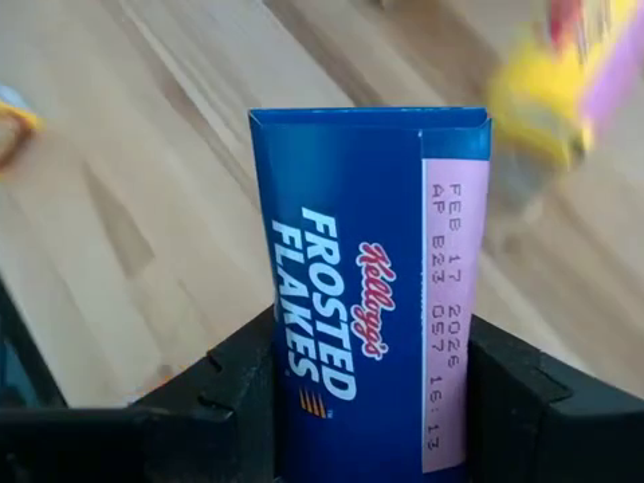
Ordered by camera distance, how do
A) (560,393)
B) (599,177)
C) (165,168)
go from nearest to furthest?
1. (560,393)
2. (599,177)
3. (165,168)

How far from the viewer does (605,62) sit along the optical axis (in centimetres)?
13.9

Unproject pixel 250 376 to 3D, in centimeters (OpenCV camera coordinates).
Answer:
(-1.1, 2.1, 6.8)

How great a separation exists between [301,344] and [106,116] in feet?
1.149

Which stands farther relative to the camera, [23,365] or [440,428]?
[23,365]

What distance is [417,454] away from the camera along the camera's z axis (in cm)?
7.6

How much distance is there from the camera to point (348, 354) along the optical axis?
7.5 centimetres

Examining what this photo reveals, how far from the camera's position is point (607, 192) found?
0.813ft

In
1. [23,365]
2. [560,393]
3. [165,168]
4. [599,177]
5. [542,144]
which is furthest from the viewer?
[23,365]

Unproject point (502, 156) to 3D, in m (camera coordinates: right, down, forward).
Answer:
(0.111, -0.052, 0.266)

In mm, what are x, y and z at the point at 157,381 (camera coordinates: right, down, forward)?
(-122, 104, 321)

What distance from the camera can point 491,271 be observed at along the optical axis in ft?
0.860

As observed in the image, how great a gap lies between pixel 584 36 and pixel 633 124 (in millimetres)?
142

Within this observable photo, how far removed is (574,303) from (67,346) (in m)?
0.366

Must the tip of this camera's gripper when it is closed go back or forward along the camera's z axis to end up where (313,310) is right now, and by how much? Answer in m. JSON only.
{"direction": "back", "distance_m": 0.033}

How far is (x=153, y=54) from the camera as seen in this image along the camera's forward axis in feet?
1.143

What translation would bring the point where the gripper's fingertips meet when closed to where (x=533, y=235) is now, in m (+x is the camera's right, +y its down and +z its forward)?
(0.115, -0.022, 0.148)

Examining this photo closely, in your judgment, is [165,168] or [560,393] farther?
[165,168]

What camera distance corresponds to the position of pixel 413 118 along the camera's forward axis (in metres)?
0.073

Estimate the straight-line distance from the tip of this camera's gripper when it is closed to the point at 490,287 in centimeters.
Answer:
17.7

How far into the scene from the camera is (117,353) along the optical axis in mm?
333

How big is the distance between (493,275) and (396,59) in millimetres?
155

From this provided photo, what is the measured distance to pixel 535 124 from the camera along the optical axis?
146 millimetres

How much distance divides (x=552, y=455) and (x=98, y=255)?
0.358 meters

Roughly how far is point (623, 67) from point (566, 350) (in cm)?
16.5

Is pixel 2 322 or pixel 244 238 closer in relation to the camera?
pixel 244 238

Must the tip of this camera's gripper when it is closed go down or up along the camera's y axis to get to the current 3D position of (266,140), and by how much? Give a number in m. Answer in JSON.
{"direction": "up", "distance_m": 0.036}
